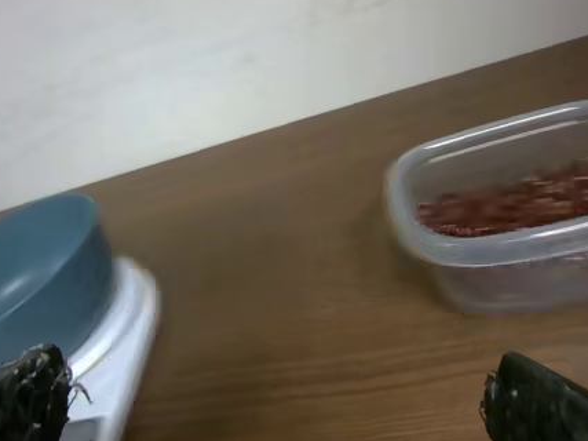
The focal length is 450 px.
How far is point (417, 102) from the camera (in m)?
0.541
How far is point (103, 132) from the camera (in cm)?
64.0
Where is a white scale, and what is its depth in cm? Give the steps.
Pixel: (109, 360)
Opposite edges: (77, 351), (143, 371)
Size in the image = √((143 − 77)² + (371 − 351)²) = 69 px
Real size ≈ 4.6 cm
Depth = focal length × real size / size in the image = 450 × 4.6 / 69 = 30.0 cm
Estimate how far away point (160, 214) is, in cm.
52.3
